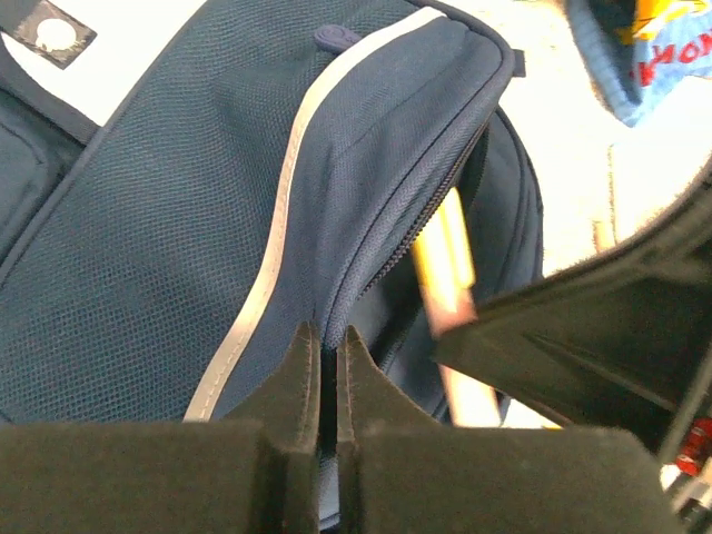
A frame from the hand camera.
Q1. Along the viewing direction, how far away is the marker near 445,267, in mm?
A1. 190 mm

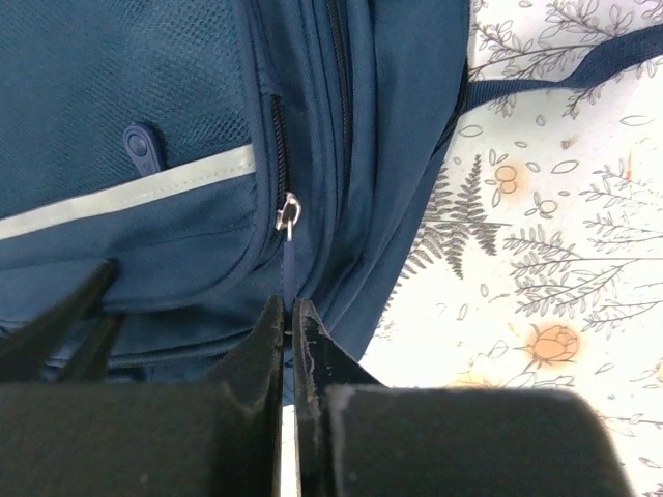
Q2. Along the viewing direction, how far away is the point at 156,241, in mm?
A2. 184 mm

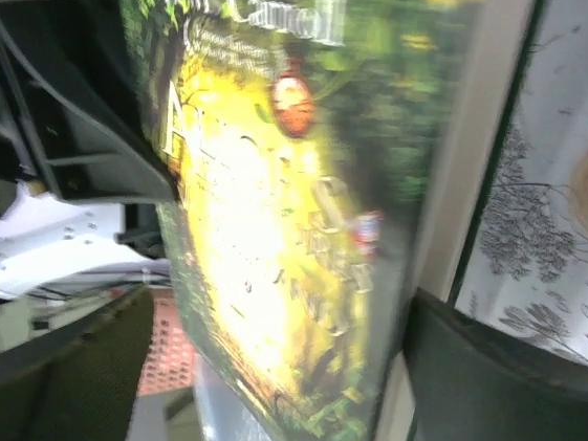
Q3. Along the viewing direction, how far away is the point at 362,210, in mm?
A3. 124 mm

